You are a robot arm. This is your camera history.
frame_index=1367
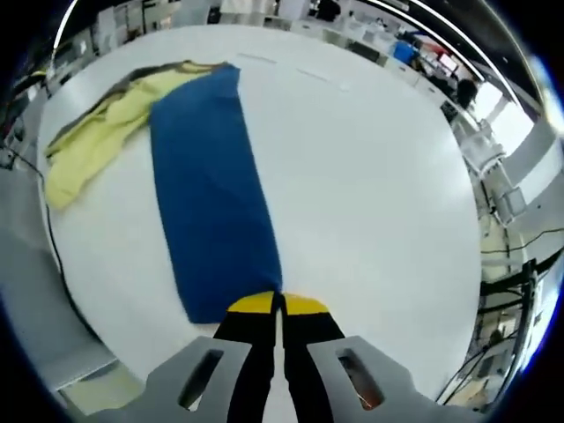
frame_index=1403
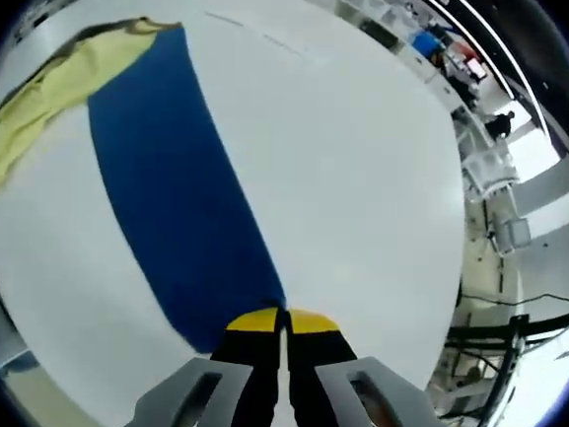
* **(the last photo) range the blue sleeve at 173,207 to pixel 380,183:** 23.4 centimetres
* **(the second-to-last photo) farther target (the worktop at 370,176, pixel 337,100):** pixel 337,100
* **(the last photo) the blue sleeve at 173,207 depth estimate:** 14.8 centimetres
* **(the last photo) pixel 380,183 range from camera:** 24.6 centimetres
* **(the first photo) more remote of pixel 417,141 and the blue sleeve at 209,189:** pixel 417,141
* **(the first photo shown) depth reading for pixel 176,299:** 12.5 centimetres
